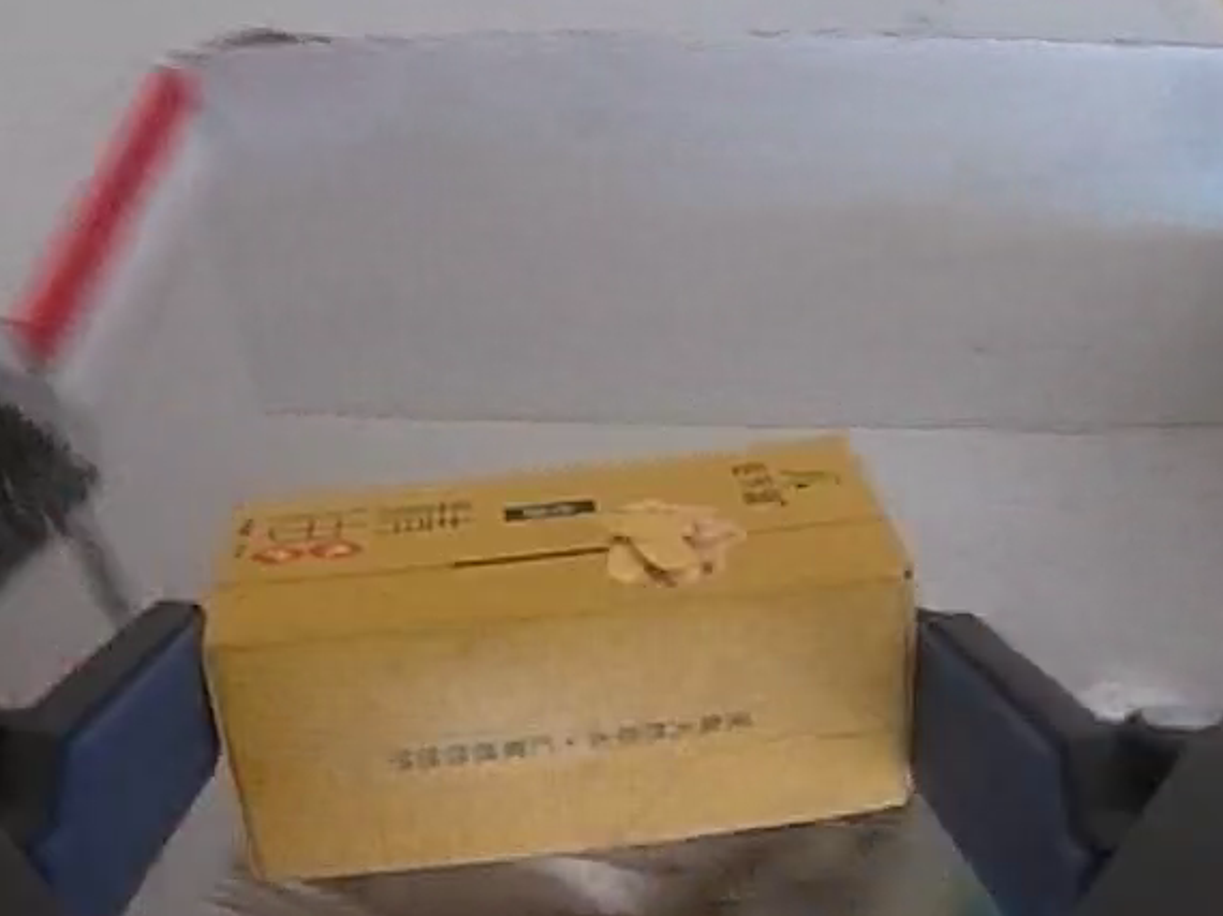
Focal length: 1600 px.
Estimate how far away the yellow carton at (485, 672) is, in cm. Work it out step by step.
Actual span: about 6.0 cm
Edge pixels: (215, 705), (914, 622)
Apparent span = sqrt((914 - 215)^2 + (705 - 622)^2) = 704 px
Depth = focal length * actual span / apparent span = 1600 * 6.0 / 704 = 13.6 cm
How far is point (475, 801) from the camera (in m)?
0.13
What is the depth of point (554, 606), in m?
0.13
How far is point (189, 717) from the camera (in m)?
0.12
